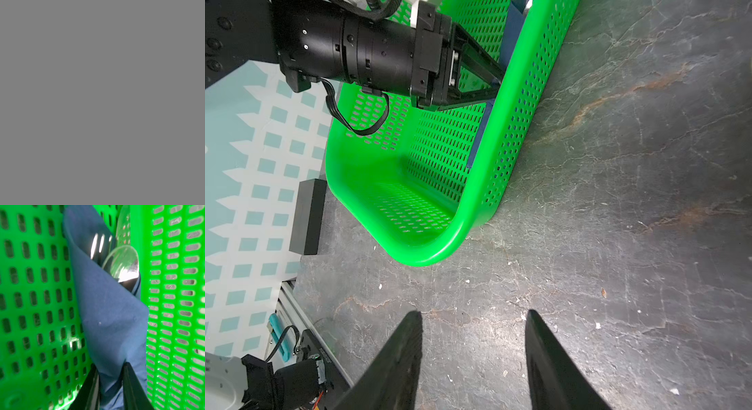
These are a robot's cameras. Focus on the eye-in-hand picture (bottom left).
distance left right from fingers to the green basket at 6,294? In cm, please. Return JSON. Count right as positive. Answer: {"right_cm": -5.2}
